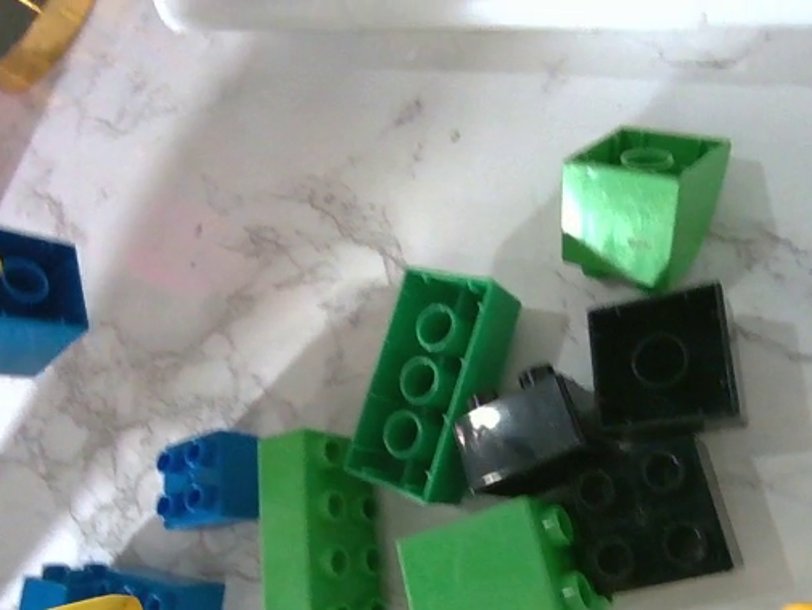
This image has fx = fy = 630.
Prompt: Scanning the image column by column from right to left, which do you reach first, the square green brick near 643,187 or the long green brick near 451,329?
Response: The square green brick

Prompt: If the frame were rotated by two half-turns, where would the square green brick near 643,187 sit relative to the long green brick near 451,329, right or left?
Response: Right

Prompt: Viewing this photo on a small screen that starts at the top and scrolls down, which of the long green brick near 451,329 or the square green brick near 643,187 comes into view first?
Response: The square green brick

